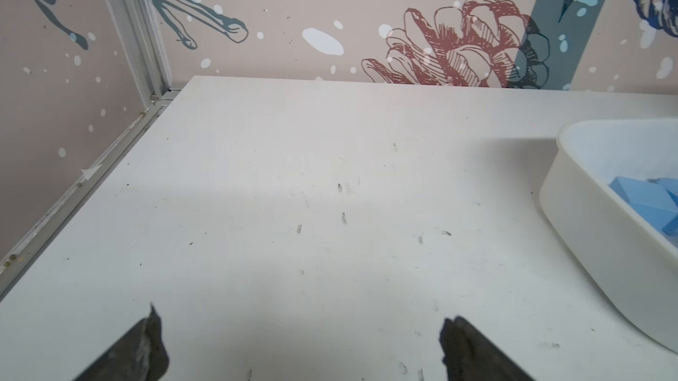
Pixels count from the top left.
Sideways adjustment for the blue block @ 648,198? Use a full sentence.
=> In the left-right direction, the blue block @ 648,198 is displaced from the claw by 26.5 centimetres right.
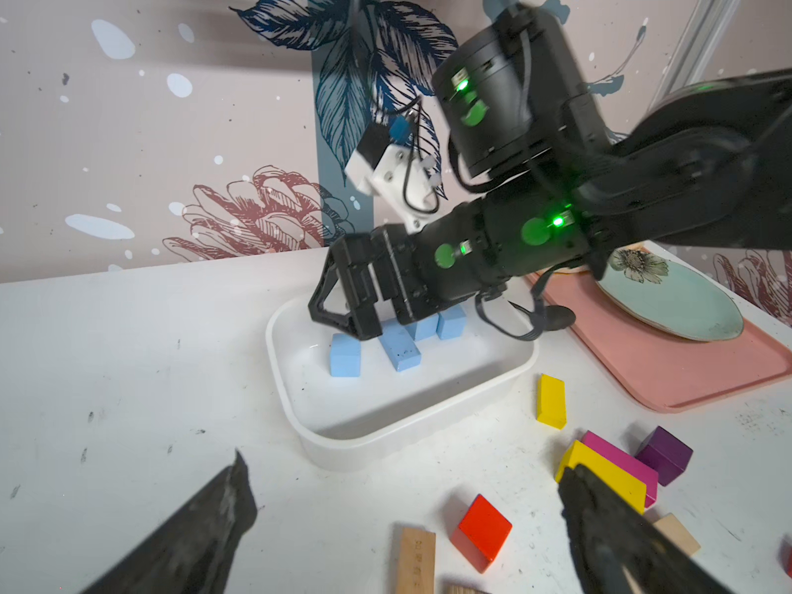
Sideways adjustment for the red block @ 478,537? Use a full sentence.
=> In the left-right direction, the red block @ 478,537 is displaced from the claw by 5.2 centimetres right.
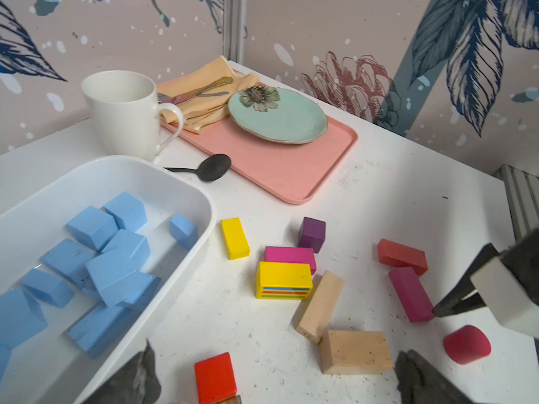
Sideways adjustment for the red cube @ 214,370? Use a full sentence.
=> In the left-right direction, the red cube @ 214,370 is displaced from the claw by 4.9 centimetres left.
